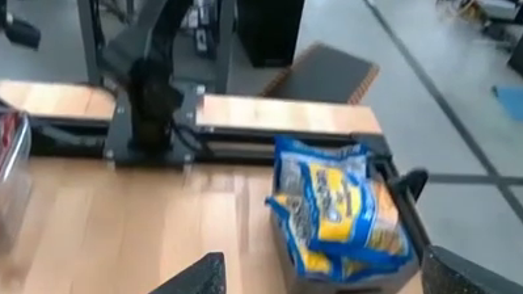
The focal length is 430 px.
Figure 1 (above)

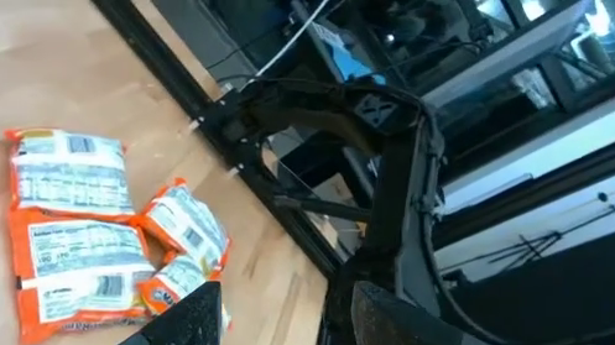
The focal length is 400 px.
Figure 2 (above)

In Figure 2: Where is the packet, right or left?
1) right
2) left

2)

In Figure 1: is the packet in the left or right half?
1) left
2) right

2)

